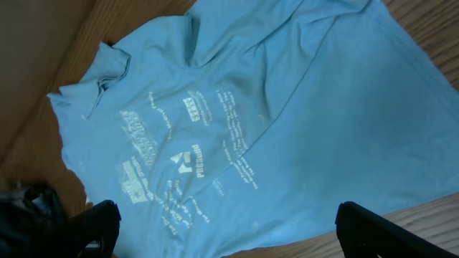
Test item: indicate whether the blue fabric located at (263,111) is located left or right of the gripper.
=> right
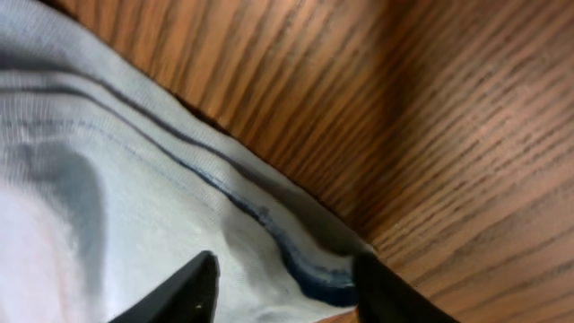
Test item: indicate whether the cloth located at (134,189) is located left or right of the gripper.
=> left
